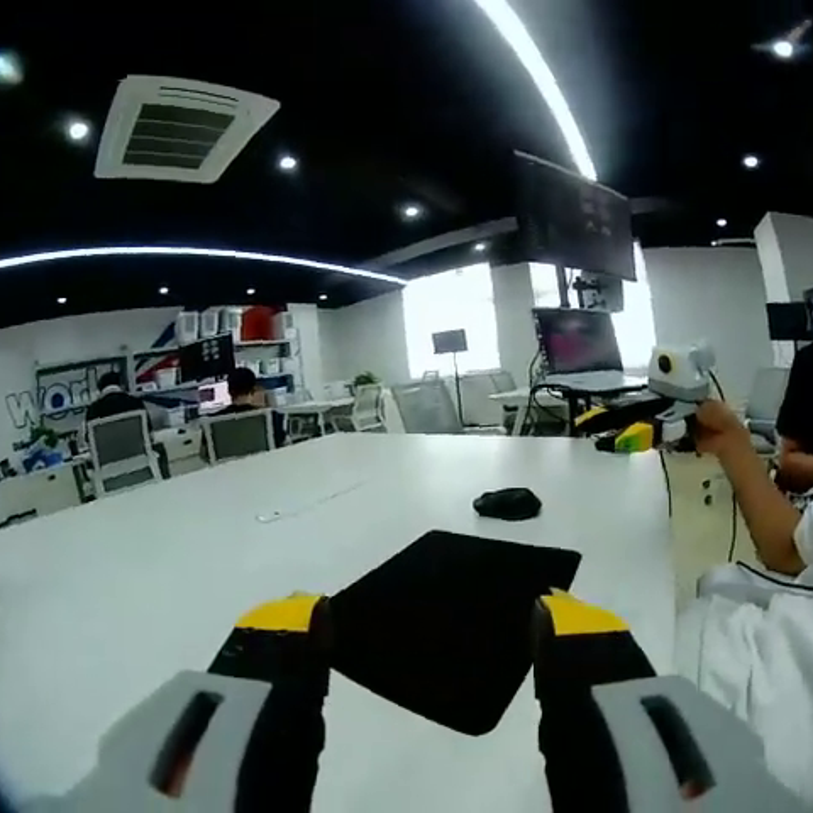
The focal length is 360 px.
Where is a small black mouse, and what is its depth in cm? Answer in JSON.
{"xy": [508, 503], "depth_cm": 48.9}
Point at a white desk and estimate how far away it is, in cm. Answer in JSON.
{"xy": [138, 559], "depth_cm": 37.5}
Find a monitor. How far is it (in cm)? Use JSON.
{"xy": [578, 339], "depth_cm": 107.8}
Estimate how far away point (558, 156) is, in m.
2.395
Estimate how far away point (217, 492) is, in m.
0.720
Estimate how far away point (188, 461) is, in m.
2.224
